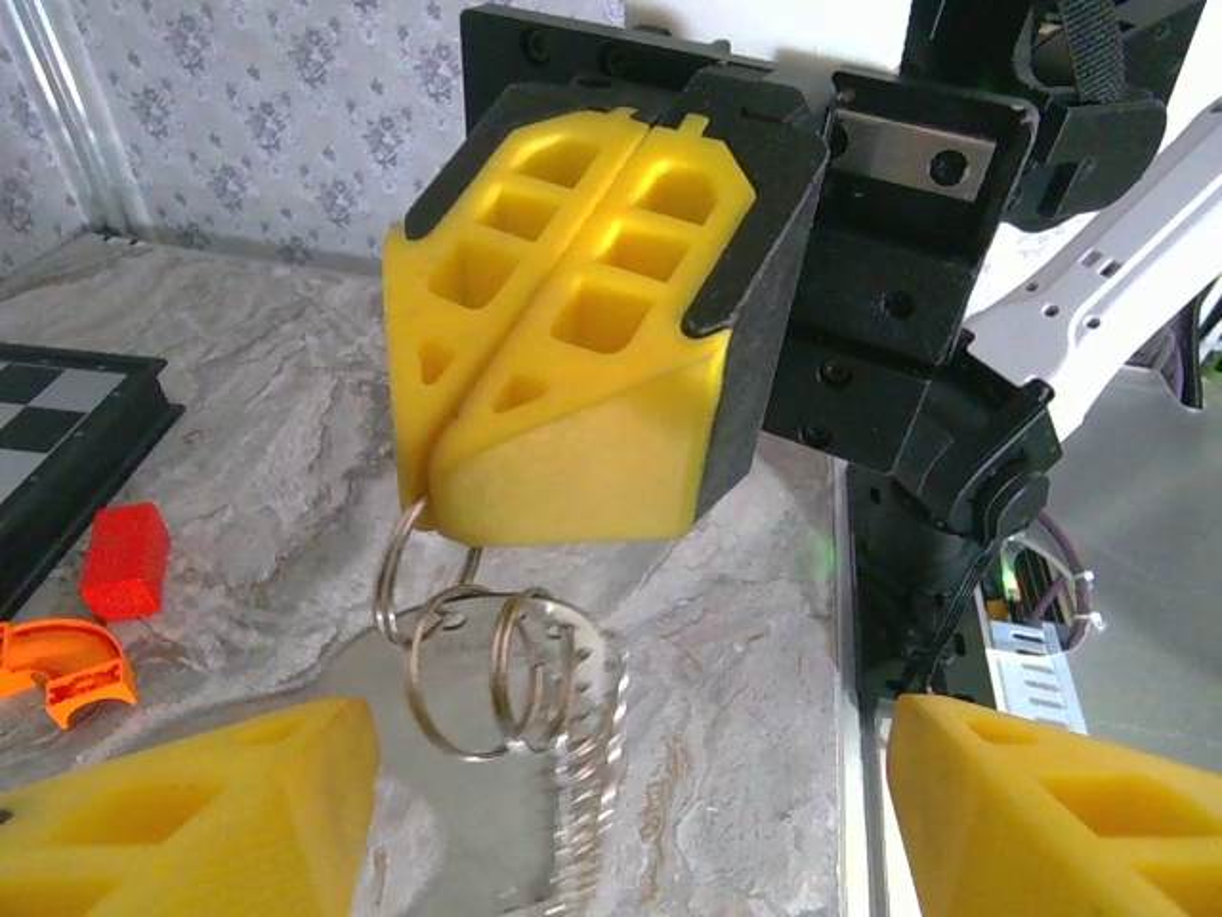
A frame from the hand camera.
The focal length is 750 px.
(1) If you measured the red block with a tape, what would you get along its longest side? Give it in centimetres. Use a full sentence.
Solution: Tip to tip, the red block measures about 6.3 cm.
